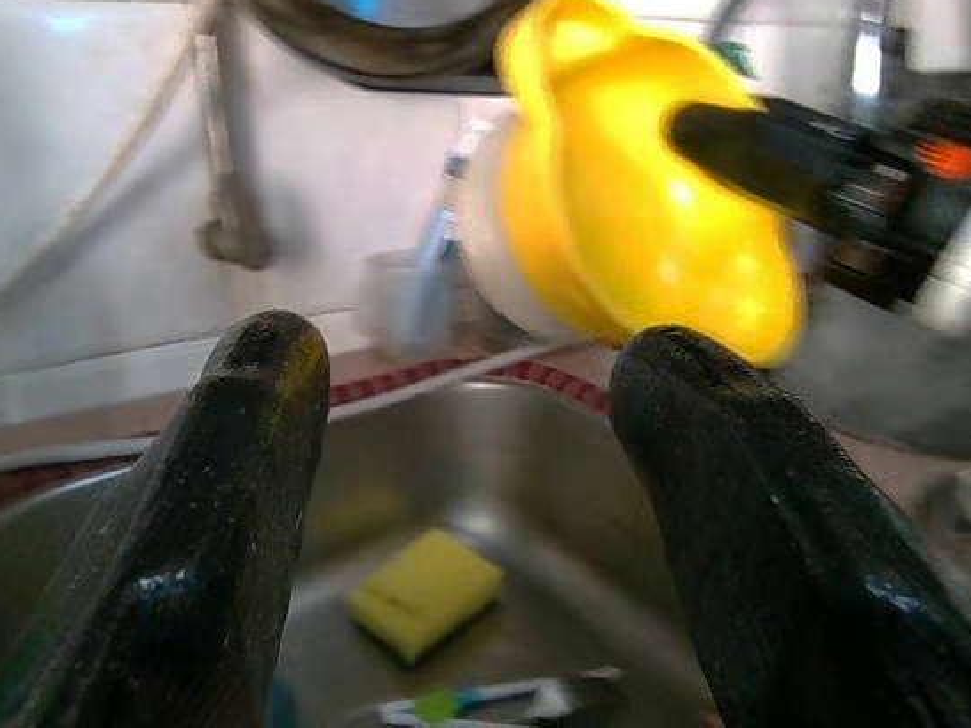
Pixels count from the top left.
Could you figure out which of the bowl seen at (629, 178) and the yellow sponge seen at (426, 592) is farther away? The yellow sponge.
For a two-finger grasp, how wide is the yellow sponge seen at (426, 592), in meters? 0.097m.
